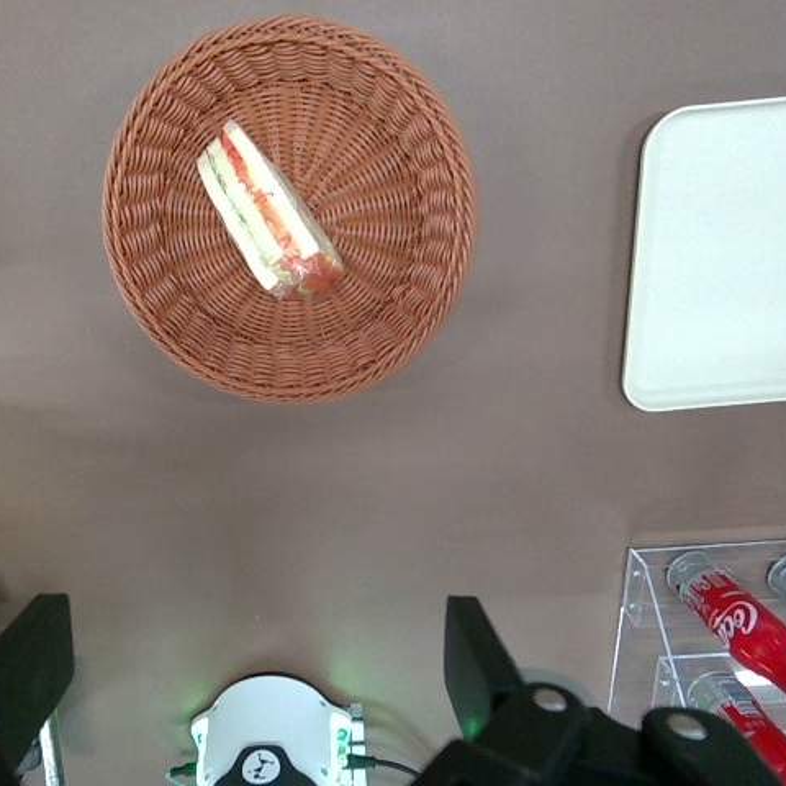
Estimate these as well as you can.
Along the camera's viewing axis, the sandwich is 45 cm out.
Your fingertips get to the basket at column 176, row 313 if you move the hand 10 cm to the left, 6 cm up and 40 cm forward.
In the gripper's camera frame, the direction toward the sandwich is up.
